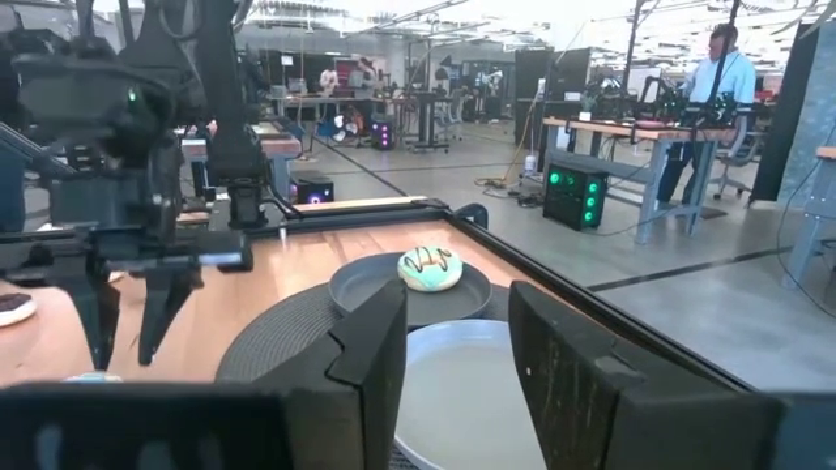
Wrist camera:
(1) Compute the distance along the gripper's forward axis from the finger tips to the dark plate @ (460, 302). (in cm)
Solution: 34.6 cm
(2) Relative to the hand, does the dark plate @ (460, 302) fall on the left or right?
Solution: right
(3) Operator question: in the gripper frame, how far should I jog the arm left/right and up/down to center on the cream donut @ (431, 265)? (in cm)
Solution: 0.6 cm right, 16.8 cm down
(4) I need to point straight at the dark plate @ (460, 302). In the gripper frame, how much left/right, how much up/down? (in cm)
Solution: 3.9 cm right, 19.6 cm down
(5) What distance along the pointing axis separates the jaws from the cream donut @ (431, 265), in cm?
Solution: 38.8 cm
